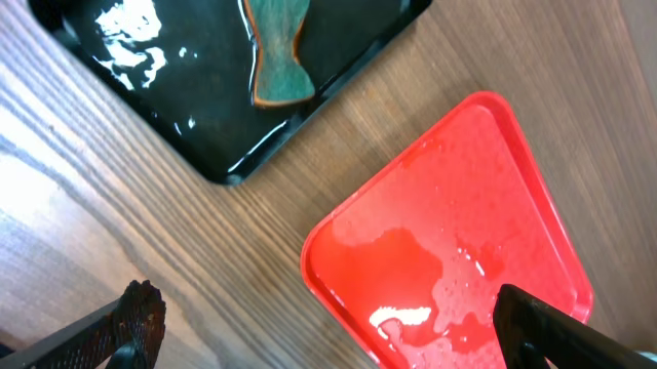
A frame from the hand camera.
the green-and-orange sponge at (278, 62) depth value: 268 mm
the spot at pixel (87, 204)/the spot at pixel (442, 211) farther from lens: the spot at pixel (442, 211)
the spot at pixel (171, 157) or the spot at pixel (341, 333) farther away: the spot at pixel (341, 333)
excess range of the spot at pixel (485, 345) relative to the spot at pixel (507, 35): 69 mm
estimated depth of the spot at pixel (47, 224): 265 mm
